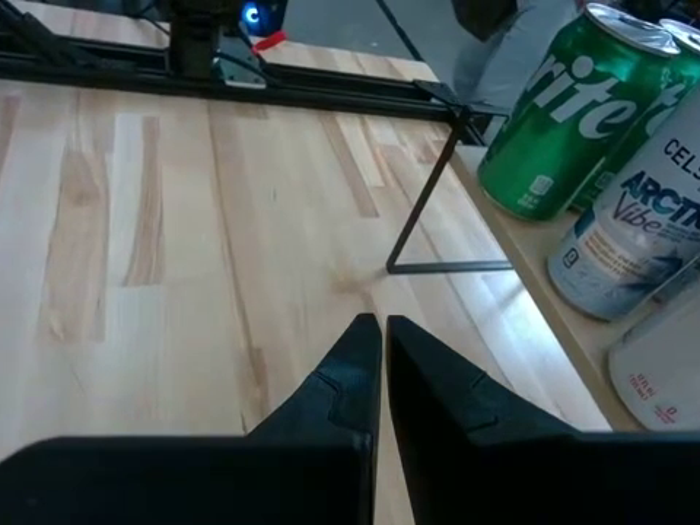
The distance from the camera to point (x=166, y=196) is 0.449 m.
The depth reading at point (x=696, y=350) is 0.200 m.
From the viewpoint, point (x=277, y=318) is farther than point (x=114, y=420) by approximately 0.088 m.
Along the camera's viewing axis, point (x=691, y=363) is 0.202 m out.
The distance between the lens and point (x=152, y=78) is 0.542 m.
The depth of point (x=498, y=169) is 0.311 m.
